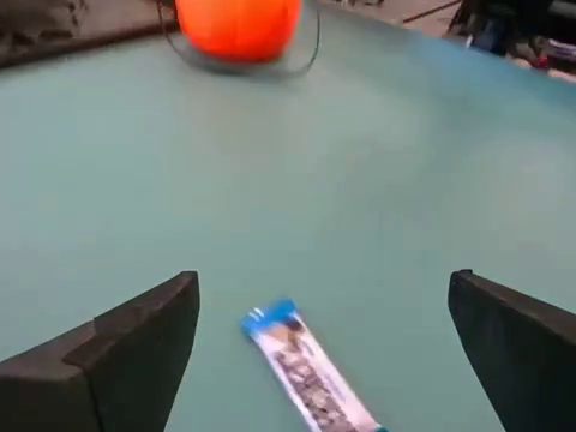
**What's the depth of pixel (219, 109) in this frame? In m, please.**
It's 0.417 m away.

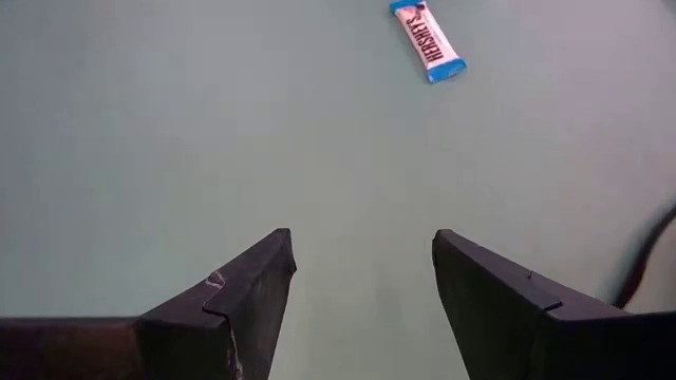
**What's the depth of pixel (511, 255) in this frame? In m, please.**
It's 0.252 m away.

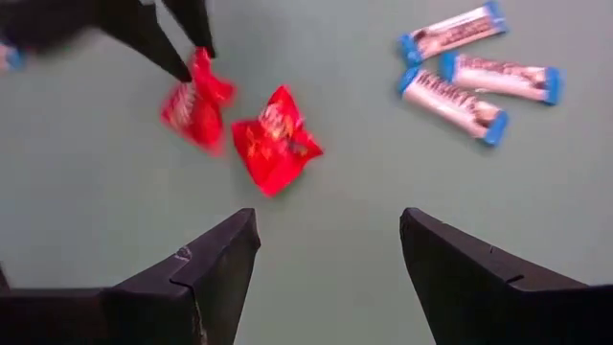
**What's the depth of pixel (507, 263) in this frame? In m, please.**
It's 0.068 m away.

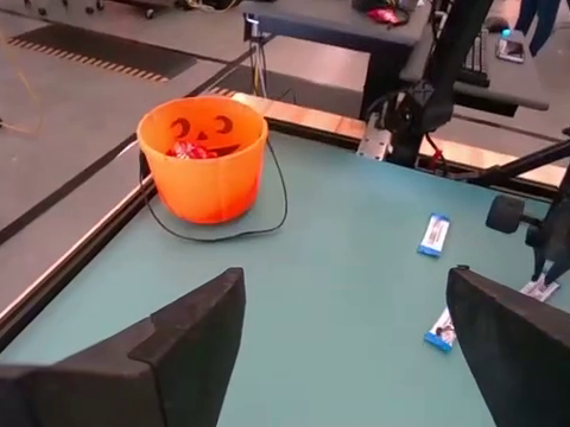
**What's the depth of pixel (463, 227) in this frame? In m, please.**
It's 0.609 m away.

